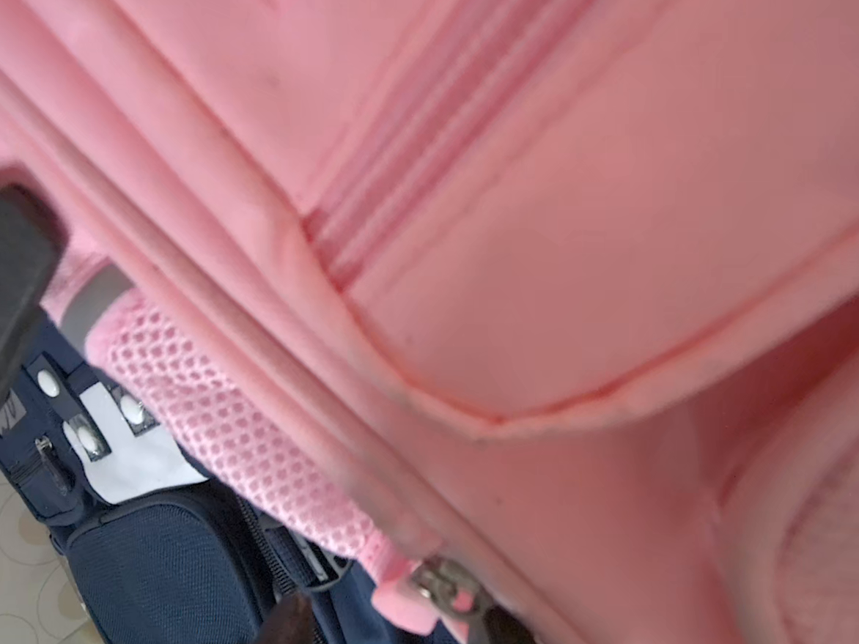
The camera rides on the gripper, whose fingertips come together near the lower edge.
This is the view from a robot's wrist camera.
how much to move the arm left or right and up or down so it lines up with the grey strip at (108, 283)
5.1 cm left, 5.6 cm up

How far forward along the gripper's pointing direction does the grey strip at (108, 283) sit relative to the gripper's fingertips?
2.1 cm

